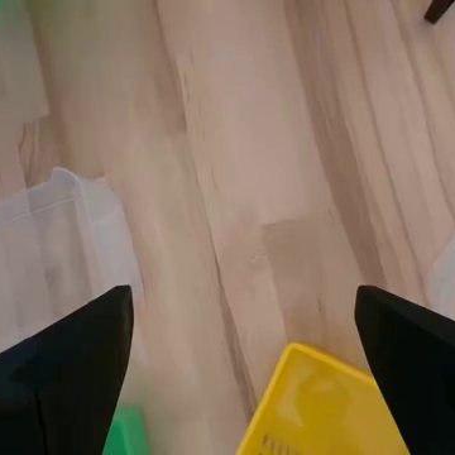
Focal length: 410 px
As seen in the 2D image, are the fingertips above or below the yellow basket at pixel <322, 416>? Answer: Above
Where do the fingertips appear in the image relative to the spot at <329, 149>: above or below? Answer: Below
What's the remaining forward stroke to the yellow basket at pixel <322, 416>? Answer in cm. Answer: 18.1 cm
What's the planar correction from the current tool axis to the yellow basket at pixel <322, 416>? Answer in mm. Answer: Right by 87 mm, down by 221 mm
